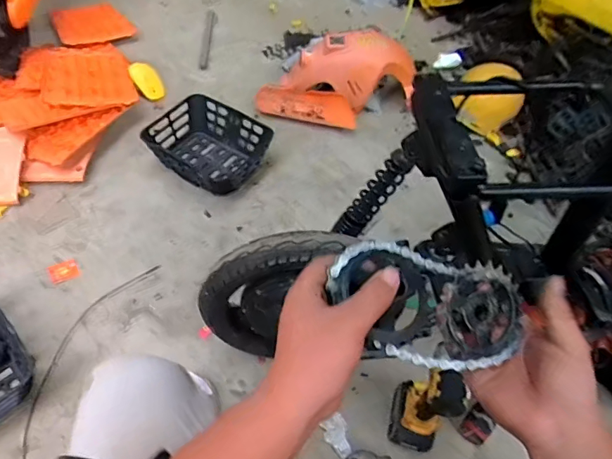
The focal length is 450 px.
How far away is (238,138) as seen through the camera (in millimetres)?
1273

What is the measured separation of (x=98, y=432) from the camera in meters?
0.381

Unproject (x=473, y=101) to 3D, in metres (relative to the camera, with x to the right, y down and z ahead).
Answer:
(0.419, -0.321, 1.234)

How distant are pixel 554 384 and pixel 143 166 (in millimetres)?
1114

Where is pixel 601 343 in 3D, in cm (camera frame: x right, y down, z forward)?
(50.0, 19.8, 82.2)

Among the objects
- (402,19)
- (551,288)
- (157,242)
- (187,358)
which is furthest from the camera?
(402,19)

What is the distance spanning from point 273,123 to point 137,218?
50.6 cm

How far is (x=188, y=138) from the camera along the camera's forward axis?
4.248 ft

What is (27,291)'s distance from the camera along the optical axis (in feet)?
3.274

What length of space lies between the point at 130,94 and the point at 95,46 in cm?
30.2

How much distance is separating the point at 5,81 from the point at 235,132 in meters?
0.767

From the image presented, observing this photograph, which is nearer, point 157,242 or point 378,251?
point 378,251

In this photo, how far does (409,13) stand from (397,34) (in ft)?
0.271

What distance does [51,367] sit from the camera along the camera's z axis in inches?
35.09

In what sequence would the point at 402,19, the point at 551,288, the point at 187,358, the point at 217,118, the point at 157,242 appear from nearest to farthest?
1. the point at 551,288
2. the point at 187,358
3. the point at 157,242
4. the point at 217,118
5. the point at 402,19

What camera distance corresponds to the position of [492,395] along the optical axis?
0.419 metres

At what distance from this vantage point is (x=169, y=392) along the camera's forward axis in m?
0.431

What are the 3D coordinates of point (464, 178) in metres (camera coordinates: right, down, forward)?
(0.164, -0.052, 0.502)

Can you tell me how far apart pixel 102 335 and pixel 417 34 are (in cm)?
128.5

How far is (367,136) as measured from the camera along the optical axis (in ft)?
4.417

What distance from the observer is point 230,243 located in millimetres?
1130

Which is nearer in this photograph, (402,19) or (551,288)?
(551,288)

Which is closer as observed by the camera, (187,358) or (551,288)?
(551,288)
